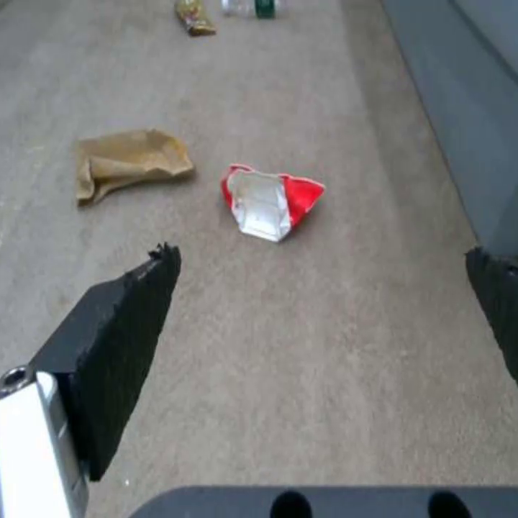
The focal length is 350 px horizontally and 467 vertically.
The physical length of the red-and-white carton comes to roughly 5.3 inches.
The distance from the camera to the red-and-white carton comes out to 19.6 inches.
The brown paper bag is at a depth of 21.5 inches.
